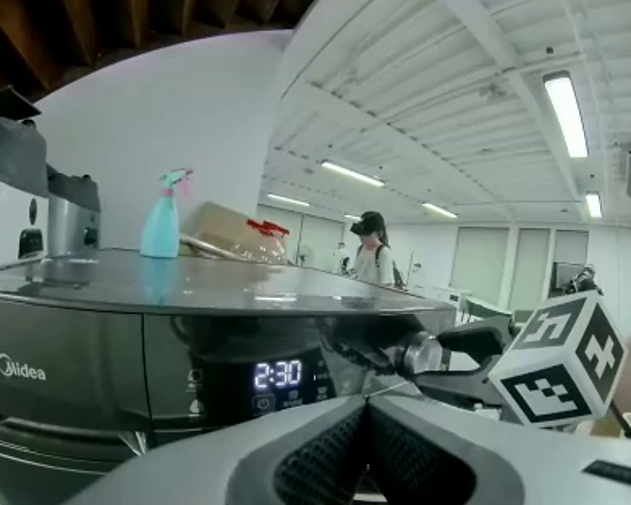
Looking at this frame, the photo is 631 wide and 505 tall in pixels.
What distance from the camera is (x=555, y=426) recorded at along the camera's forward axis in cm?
9.7

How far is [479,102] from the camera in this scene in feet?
6.14

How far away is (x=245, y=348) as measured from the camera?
0.18 meters

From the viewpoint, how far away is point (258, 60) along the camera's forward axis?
1.59 m

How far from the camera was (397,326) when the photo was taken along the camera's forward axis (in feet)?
0.84

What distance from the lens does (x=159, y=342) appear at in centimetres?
15.7

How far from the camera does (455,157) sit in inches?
121.85

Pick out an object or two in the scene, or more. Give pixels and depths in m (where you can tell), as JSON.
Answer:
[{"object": "lit display", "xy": [275, 377], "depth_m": 0.190}, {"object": "blue spray bottle", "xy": [159, 214], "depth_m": 0.504}, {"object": "dark grey washing machine", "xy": [49, 348]}]

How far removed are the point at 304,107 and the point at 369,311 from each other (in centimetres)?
308.9

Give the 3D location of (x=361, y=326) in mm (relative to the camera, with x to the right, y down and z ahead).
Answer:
(44, 73, 233)

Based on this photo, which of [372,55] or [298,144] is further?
[298,144]

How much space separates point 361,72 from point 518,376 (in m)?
2.60

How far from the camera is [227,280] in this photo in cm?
31.5

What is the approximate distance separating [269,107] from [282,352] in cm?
205.5

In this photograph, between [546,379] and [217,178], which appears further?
[217,178]

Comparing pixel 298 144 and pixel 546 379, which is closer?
pixel 546 379

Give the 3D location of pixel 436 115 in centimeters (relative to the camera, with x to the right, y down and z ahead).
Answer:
(125.6, -155.2, 233.1)

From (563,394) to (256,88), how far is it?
2110mm
